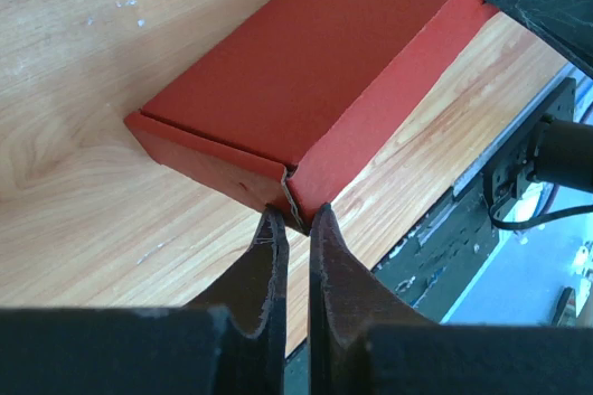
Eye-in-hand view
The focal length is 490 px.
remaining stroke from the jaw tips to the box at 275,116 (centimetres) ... 1.9
